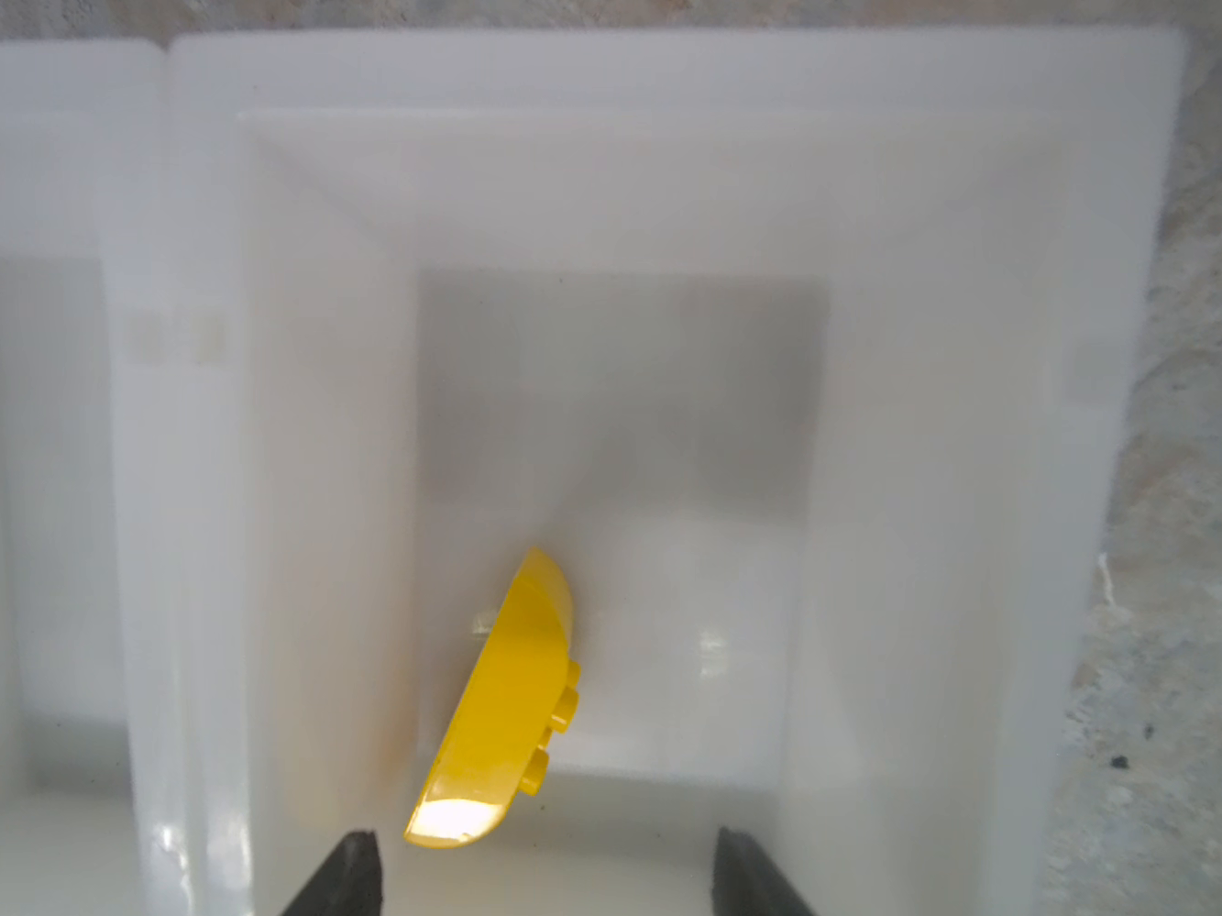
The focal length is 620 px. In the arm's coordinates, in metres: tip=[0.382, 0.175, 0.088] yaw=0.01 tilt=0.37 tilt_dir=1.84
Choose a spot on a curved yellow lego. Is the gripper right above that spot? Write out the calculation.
Curved yellow lego: at (522, 696)
Going straight down, the gripper lands at: (590, 691)
Gap right in the picture: about -0.013 m
Gap up in the picture: about 0.011 m
Picture right, in the arm's axes = (cos(yaw), sin(yaw)) = (cos(0.01), sin(0.01)) = (1.000, 0.010)
Picture up, in the arm's axes = (-sin(yaw), cos(yaw)) = (-0.010, 1.000)
Move = gap right * picture right + gap up * picture up = -0.013 * (1.000, 0.010) + 0.011 * (-0.010, 1.000) = (-0.013, 0.011) m
Goal = tip + move = (0.382, 0.175) + (-0.013, 0.011) = (0.369, 0.186) m
Distance to move = sqrt((-0.013)^2 + 0.011^2) = 0.017 m
Lined up (within 0.02 m)? 0.017 < 0.02, so yes
